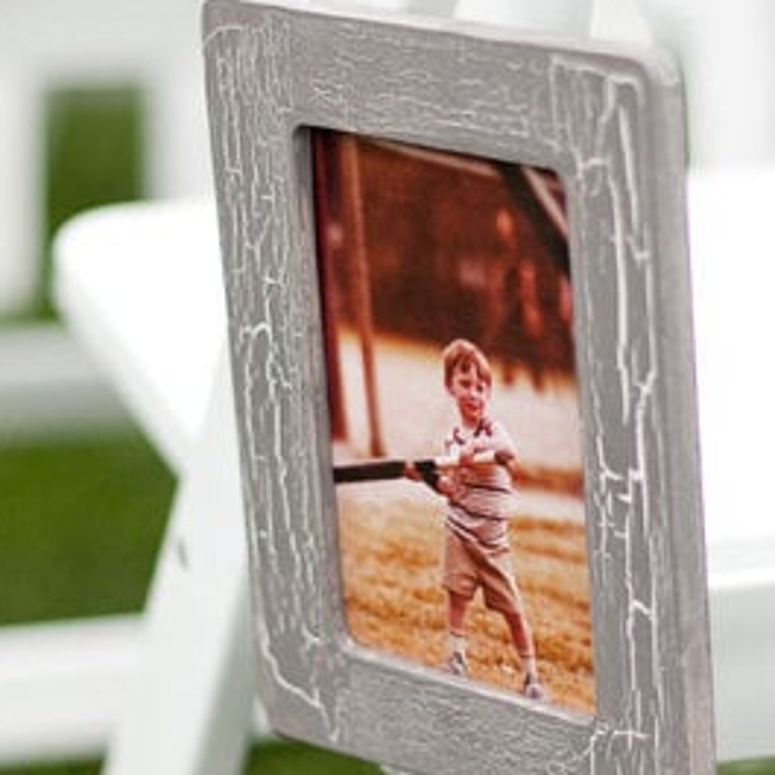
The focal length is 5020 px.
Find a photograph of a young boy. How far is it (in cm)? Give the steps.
Pixel: (451, 416)
Edges: (410, 147), (498, 691)
Apparent size = √((498 - 410)² + (691 - 147)²) = 551 px
Real size ≈ 14.7 cm
Distance = focal length × real size / apparent size = 5020 × 14.7 / 551 = 133.9 cm
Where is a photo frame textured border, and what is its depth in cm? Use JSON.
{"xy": [615, 399], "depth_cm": 129.2}
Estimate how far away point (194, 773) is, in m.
1.562
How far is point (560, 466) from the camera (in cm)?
131.7
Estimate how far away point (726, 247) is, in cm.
172.4
